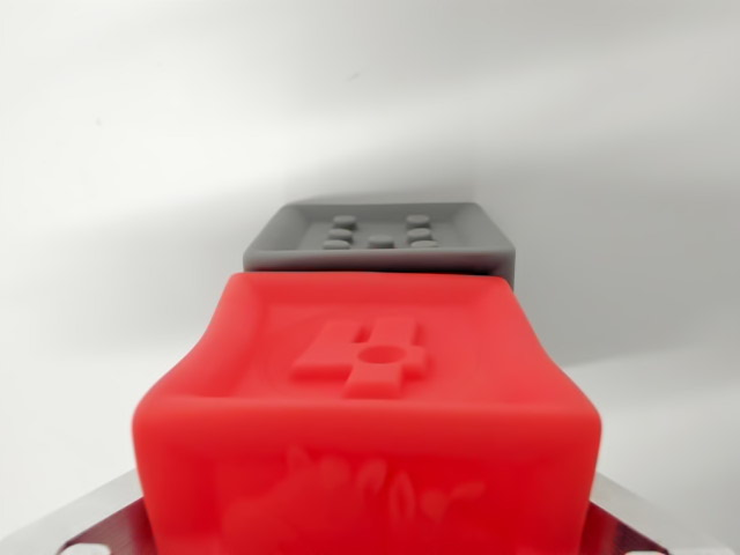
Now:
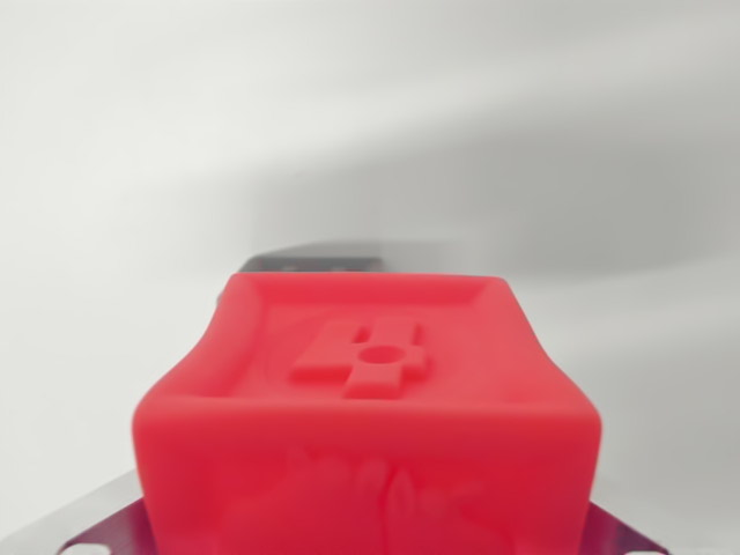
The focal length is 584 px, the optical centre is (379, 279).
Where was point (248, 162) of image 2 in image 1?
[278, 59]
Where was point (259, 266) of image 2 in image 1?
[295, 219]
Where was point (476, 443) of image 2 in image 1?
moved
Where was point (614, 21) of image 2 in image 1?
out of view
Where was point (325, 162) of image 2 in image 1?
[394, 57]
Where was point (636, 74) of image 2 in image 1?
out of view
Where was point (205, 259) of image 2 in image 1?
[216, 211]
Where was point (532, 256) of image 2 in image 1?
[699, 196]
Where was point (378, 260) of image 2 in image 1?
[470, 207]
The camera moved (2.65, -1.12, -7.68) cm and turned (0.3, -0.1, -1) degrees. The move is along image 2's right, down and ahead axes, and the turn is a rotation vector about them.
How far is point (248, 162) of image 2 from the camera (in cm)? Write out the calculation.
Match in image 1: (278, 59)
Lens distortion: small
With the camera's turn undone = (278, 59) rotated by (-0.3, 0.1, 1) degrees = (283, 61)
Disparity in y = 61 - 162 = -101 px
Pixels from centre = 61 - 279 = -218 px
Depth = (focal length * move down - pixels from centre * move ahead) / disparity = (584 * (-1.12) - (-218) * (-7.68)) / (-101) = (-654.08 - 1674.24) / (-101) = -2328.32 / (-101) = 23.1 cm
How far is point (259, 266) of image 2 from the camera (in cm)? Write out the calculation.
Match in image 1: (295, 219)
Lens distortion: small
With the camera's turn undone = (295, 219) rotated by (-0.3, 0.1, 1) degrees = (297, 221)
Disparity in y = 221 - 266 = -45 px
Pixels from centre = 221 - 279 = -58 px
Depth = (focal length * move down - pixels from centre * move ahead) / disparity = (584 * (-1.12) - (-58) * (-7.68)) / (-45) = (-654.08 - 445.44) / (-45) = -1099.52 / (-45) = 24.4 cm
